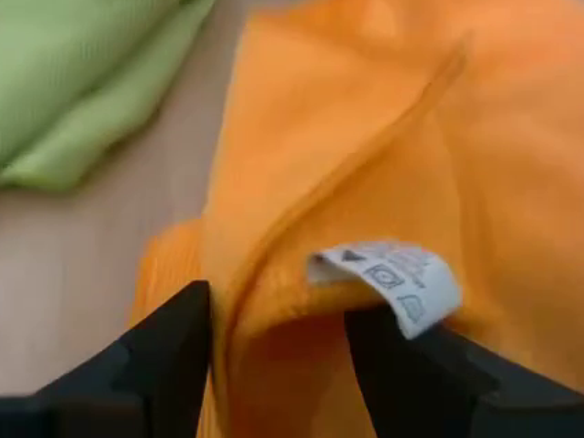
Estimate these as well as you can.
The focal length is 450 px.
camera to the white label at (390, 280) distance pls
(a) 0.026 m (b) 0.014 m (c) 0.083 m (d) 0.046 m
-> c
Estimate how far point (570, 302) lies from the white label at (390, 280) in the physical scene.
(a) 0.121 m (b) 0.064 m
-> b
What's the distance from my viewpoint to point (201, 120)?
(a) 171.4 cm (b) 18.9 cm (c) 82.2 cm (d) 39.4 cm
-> b
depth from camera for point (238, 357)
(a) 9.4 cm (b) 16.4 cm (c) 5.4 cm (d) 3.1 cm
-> a
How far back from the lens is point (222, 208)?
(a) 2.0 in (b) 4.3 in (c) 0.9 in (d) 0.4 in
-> b
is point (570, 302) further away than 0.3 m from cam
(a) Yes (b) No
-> b
